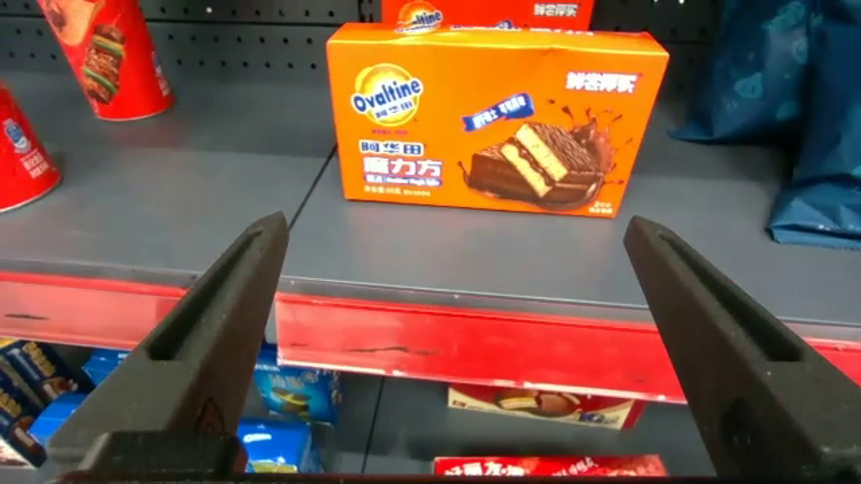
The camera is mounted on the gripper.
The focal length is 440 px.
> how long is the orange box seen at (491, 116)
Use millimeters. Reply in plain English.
Taking its longest dimension, the orange box seen at (491, 116) measures about 165 millimeters.
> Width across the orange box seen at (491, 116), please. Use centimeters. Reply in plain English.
Side to side, the width of the orange box seen at (491, 116) is about 9.9 centimeters.
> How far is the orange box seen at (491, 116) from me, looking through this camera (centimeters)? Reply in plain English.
Along the camera's viewing axis, the orange box seen at (491, 116) is 23.5 centimeters out.
